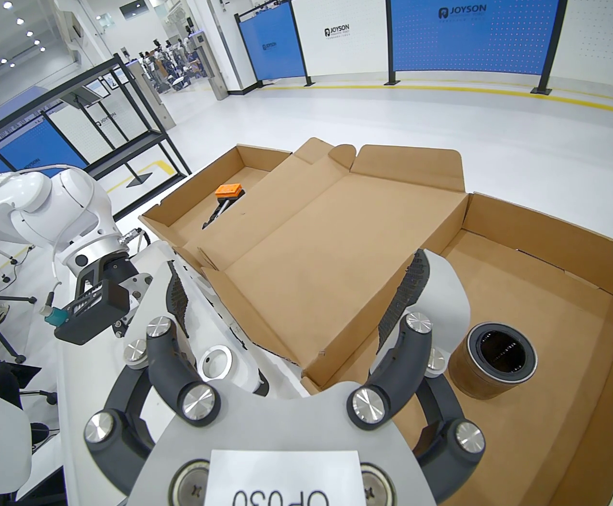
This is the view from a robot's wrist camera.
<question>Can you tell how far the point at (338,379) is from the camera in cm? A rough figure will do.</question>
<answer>Around 26 cm.</answer>
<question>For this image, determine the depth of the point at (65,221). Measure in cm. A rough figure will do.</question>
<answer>Around 26 cm.</answer>
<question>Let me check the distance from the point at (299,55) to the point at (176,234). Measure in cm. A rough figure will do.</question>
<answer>Around 364 cm.</answer>
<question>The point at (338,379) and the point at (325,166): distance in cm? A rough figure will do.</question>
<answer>Around 38 cm.</answer>
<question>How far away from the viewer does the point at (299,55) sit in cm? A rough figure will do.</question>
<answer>Around 302 cm.</answer>
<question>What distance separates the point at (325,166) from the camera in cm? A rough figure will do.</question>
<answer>Around 47 cm.</answer>
